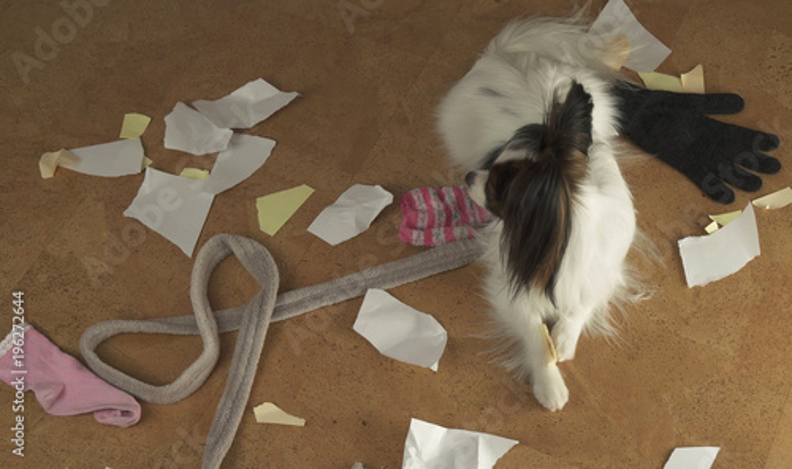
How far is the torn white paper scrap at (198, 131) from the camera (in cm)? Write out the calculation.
Opposite edges: (166, 116), (225, 149)
Actual span ≈ 22.1 cm
Apparent span = sqrt((225 - 166)^2 + (149 - 116)^2) = 68 px
Focal length ≈ 690 px
Depth = focal length * actual span / apparent span = 690 * 22.1 / 68 = 224.3 cm
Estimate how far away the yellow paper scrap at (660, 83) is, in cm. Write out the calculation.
Opposite edges: (640, 79), (681, 83)
Actual span ≈ 13.2 cm
Apparent span = sqrt((681 - 640)^2 + (83 - 79)^2) = 41 px
Depth = focal length * actual span / apparent span = 690 * 13.2 / 41 = 222.1 cm
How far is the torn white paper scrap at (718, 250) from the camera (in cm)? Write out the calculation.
Opposite edges: (683, 269), (758, 229)
Actual span ≈ 24.0 cm
Apparent span = sqrt((758 - 683)^2 + (269 - 229)^2) = 85 px
Depth = focal length * actual span / apparent span = 690 * 24.0 / 85 = 194.8 cm
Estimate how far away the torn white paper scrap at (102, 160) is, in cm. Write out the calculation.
Opposite edges: (60, 165), (143, 154)
Actual span ≈ 27.0 cm
Apparent span = sqrt((143 - 60)^2 + (165 - 154)^2) = 84 px
Depth = focal length * actual span / apparent span = 690 * 27.0 / 84 = 221.8 cm
